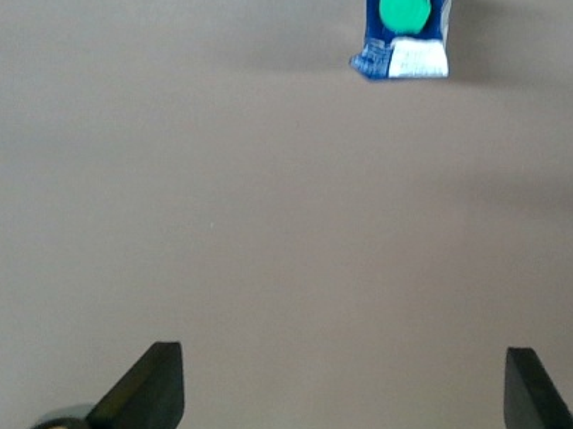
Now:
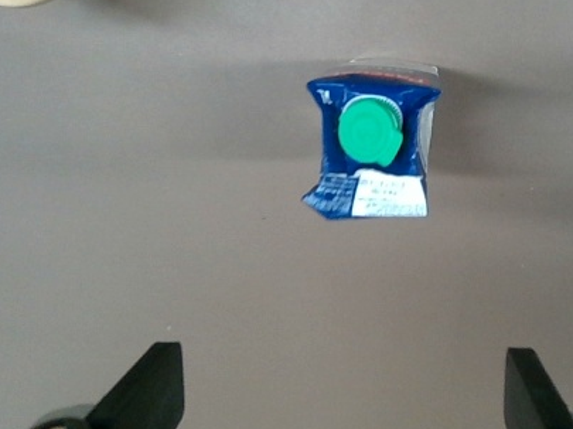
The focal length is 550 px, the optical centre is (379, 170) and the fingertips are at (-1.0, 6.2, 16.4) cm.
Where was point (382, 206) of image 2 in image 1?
[413, 68]
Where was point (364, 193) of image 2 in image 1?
[398, 58]
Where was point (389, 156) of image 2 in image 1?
[420, 24]
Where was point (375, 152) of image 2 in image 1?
[408, 21]
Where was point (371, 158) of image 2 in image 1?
[405, 26]
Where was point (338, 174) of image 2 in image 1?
[378, 43]
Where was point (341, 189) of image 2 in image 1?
[380, 54]
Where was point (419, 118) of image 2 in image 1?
out of view
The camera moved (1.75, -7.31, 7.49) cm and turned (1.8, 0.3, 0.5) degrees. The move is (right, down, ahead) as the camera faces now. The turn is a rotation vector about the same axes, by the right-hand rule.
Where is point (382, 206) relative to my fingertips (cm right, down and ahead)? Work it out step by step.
Same point in image 1: (413, 68)
Lens distortion: small
Corrected for the turn = (413, 68) rotated by (-1.8, -0.3, -0.5) degrees = (409, 86)
Parallax in y = 86 − 206 = -120 px
Pixels from centre = 86 − 170 = -84 px
Depth = (focal length × move down − pixels from centre × move ahead) ÷ parallax = (550 × (-7.31) − (-84) × 7.49) ÷ (-120) = (-4020.5 − (-629.16)) ÷ (-120) = -3391.34 ÷ (-120) = 28.3 cm
Right of the camera = (x − centre x) × depth ÷ focal length = (382 − 379) × 28.3 ÷ 550 = 0.2 cm
Down from the camera = (y − centre y) × depth ÷ focal length = (206 − 170) × 28.3 ÷ 550 = 1.9 cm
Offset = (right, down, depth) − fingertips = (0.2, 1.9, 28.3) − (-1.0, 6.2, 16.4) = (1.2, -4.3, 11.9) cm
Between the fingers? no
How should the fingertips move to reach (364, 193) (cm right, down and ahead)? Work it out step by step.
Same point in image 1: (398, 58)
Lens distortion: small
Corrected for the turn = (398, 58) rotated by (-1.8, -0.3, -0.5) degrees = (394, 76)
Parallax in y = 76 − 193 = -117 px
Pixels from centre = 76 − 170 = -94 px
Depth = (focal length × move down − pixels from centre × move ahead) ÷ parallax = (550 × (-7.31) − (-94) × 7.49) ÷ (-117) = (-4020.5 − (-704.06)) ÷ (-117) = -3316.44 ÷ (-117) = 28.3 cm
Right of the camera = (x − centre x) × depth ÷ focal length = (364 − 379) × 28.3 ÷ 550 = -0.8 cm
Down from the camera = (y − centre y) × depth ÷ focal length = (193 − 170) × 28.3 ÷ 550 = 1.2 cm
Offset = (right, down, depth) − fingertips = (-0.8, 1.2, 28.3) − (-1.0, 6.2, 16.4) = (0.2, -5.0, 11.9) cm
Between the fingers? no
